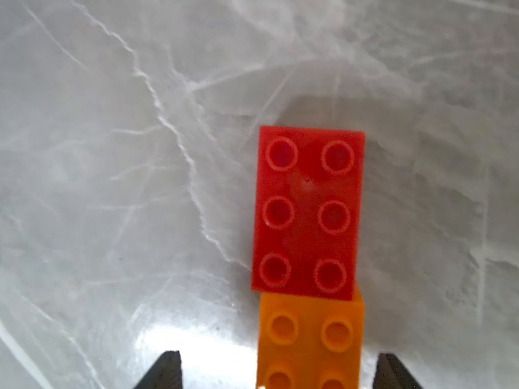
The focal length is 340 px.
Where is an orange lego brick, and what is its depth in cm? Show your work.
Location: (309, 346)
Edges: (257, 371), (359, 377)
Apparent size = √((359 - 257)² + (377 - 371)²) = 102 px
True size ≈ 3.1 cm
Depth = focal length · true size / apparent size = 340 · 3.1 / 102 = 10.3 cm
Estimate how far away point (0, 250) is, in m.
0.137
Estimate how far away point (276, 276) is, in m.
0.103
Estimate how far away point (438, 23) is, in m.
0.116
